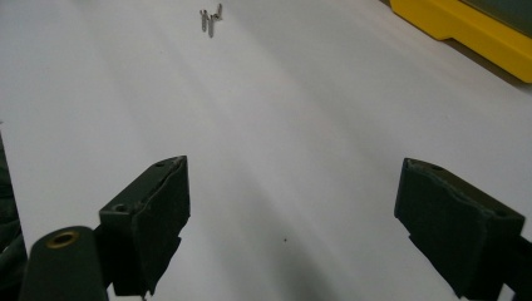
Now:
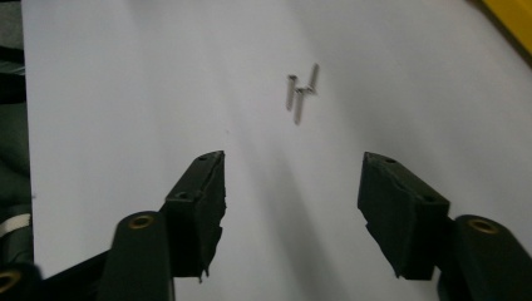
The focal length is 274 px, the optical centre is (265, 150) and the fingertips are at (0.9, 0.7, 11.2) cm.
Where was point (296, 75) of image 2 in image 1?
[206, 9]
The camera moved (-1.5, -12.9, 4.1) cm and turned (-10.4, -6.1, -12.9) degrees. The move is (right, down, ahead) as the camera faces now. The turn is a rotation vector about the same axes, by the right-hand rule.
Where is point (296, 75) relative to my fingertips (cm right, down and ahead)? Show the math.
Same point in image 1: (206, 9)
Lens distortion: small
Without the rotation = (206, 9) rotated by (10.4, 6.1, 12.9) degrees = (273, -67)
Shift in y = -67 - 75 = -142 px
Pixels from centre = -67 - 150 = -217 px
Depth = (focal length × move down - pixels from centre × move ahead) / shift = (274 × (-12.9) - (-217) × 4.1) / (-142) = (-3534.6 - (-889.7)) / (-142) = -2644.9 / (-142) = 18.6 cm
Right of the camera = (x - centre x) × depth / focal length = (296 - 265) × 18.6 / 274 = 2.1 cm
Down from the camera = (y - centre y) × depth / focal length = (75 - 150) × 18.6 / 274 = -5.1 cm
From the fingertips = (right, down, depth) - fingertips = (2.1, -5.1, 18.6) - (0.9, 0.7, 11.2) = (1.2, -5.8, 7.4) cm
If I closed now, would that point be between the fingertips? no
